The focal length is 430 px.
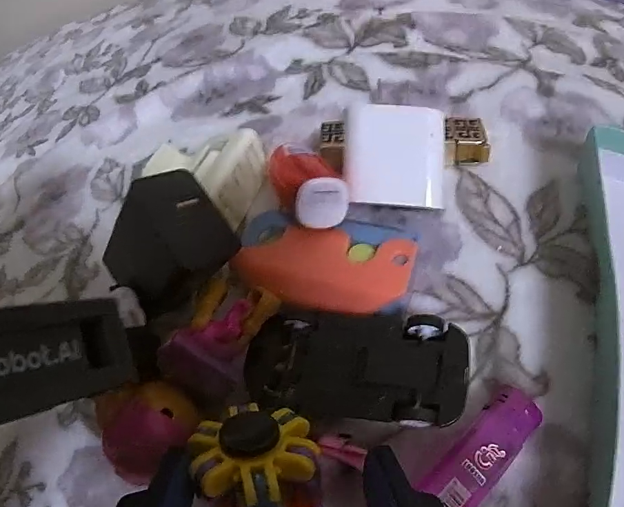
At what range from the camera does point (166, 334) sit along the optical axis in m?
0.17

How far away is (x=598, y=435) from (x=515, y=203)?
10.7cm

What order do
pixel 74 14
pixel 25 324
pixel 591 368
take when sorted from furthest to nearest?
pixel 74 14 > pixel 591 368 > pixel 25 324

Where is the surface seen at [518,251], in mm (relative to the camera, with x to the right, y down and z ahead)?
(88, -5, 168)

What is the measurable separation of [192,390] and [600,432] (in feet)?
0.48

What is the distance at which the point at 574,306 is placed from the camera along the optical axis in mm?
150

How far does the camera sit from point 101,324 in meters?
0.08

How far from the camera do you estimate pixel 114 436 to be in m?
0.12

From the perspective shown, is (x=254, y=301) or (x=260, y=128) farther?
(x=260, y=128)

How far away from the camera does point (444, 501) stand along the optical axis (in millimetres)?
102

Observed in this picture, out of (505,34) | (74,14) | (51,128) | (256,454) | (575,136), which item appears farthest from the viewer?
(74,14)

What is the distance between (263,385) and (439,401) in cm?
5.8

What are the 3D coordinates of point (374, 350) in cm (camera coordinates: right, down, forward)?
(2.0, 3.0, 13.0)

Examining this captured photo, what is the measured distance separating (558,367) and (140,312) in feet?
0.53

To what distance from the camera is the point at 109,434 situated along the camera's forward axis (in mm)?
121

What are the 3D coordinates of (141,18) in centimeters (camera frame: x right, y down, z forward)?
(-18.6, -28.7, 41.5)

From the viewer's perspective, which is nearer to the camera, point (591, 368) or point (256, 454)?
point (256, 454)

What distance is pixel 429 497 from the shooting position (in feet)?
0.27

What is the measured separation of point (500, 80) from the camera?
22.6 centimetres

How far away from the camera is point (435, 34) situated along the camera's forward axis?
25.9 cm

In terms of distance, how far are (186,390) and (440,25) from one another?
0.28m

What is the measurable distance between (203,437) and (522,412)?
0.10 metres

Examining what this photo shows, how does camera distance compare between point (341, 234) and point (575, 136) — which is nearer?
point (341, 234)
